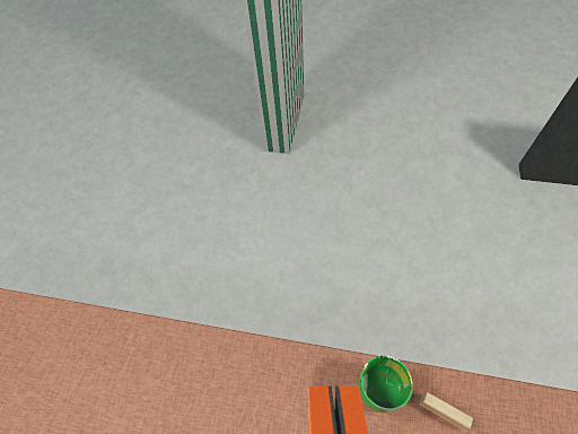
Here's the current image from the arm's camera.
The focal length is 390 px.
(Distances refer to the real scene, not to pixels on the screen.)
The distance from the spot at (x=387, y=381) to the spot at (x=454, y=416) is 83mm.
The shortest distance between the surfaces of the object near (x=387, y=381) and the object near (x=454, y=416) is 22mm.
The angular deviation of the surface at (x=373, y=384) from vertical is 90 deg.
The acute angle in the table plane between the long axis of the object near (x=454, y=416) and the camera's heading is 54 deg.
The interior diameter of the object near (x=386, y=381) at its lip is 56mm.
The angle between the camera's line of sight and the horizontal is 57 deg.
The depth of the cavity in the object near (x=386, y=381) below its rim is 51mm.
